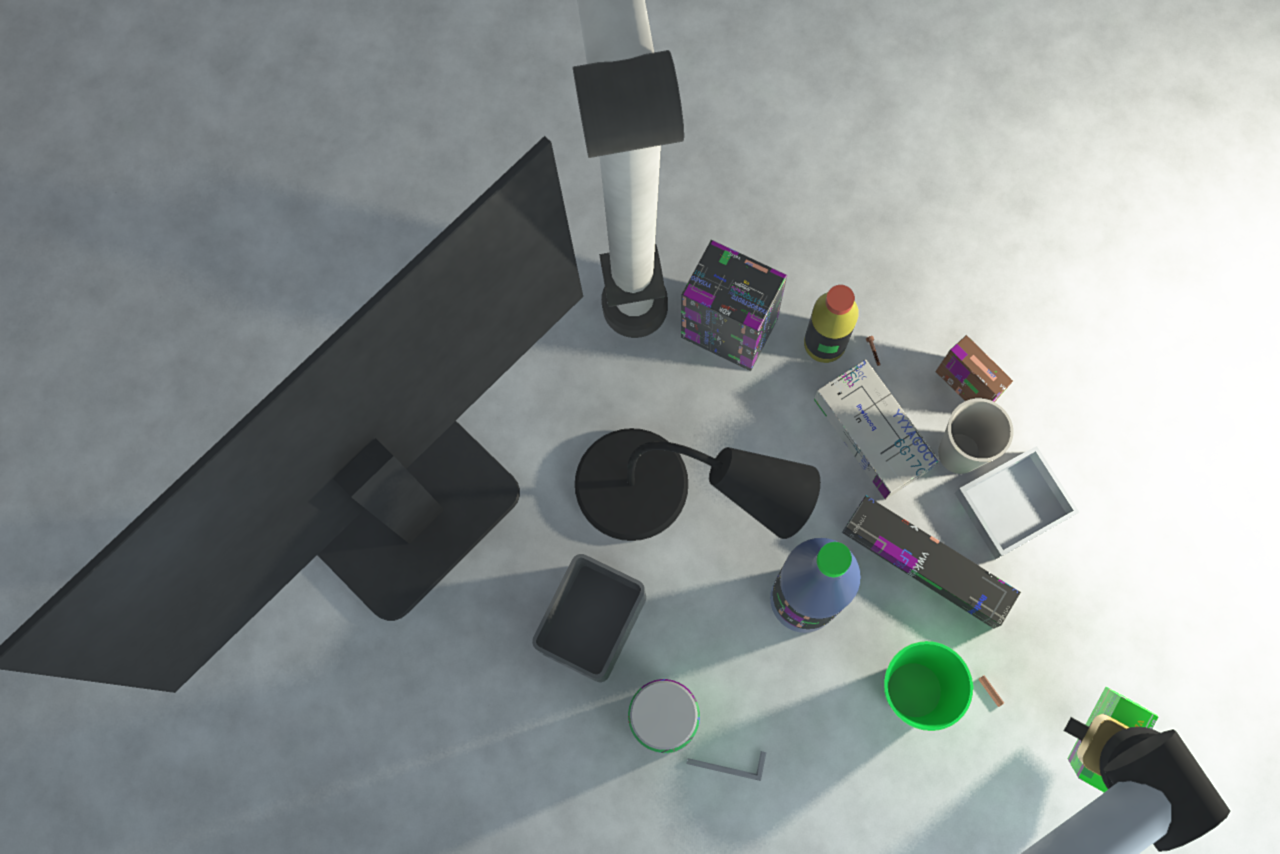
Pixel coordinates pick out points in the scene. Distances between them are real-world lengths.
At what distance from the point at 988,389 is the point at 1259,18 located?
0.64m

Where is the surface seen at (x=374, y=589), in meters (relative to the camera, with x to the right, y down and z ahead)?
(-0.300, 0.184, 1.457)

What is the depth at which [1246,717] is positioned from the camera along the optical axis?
1404 millimetres

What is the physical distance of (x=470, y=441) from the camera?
149.7 centimetres

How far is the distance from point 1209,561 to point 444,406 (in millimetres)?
866

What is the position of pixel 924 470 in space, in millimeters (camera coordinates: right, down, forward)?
(318, 49, 1441)

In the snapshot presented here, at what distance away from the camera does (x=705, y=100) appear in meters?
1.61

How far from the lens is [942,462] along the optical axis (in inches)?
58.17

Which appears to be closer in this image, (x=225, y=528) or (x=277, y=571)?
(x=225, y=528)

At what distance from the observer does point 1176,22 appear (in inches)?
63.63

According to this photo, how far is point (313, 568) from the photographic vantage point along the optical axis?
58.10 inches

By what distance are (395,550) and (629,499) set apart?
273mm

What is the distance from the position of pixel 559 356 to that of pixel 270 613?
0.44m

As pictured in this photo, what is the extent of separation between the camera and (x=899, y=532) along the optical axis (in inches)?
56.25

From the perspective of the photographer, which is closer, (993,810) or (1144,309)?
(993,810)

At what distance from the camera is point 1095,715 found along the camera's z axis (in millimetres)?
1314
